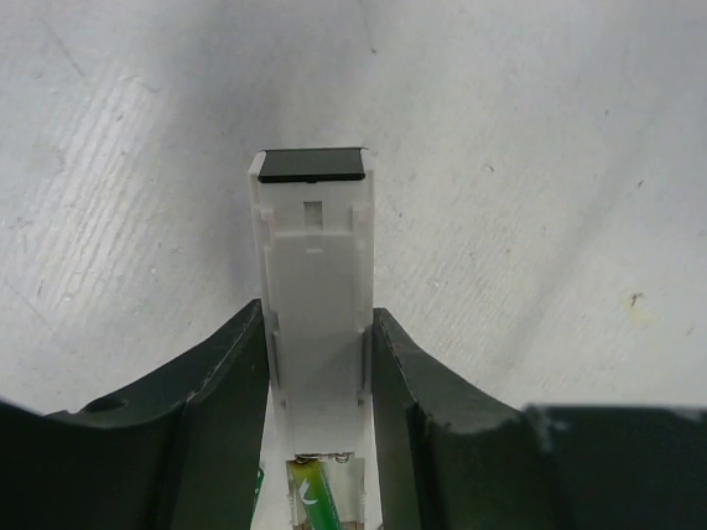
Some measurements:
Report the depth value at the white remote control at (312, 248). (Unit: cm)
11.6 cm.
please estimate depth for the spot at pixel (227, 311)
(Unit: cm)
19.2 cm.
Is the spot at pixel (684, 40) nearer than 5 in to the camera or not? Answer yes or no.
No.
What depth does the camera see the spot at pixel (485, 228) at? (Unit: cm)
21.3 cm.
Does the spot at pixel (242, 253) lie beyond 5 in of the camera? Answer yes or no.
Yes.
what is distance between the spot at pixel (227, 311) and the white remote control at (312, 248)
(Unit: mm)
89 mm.
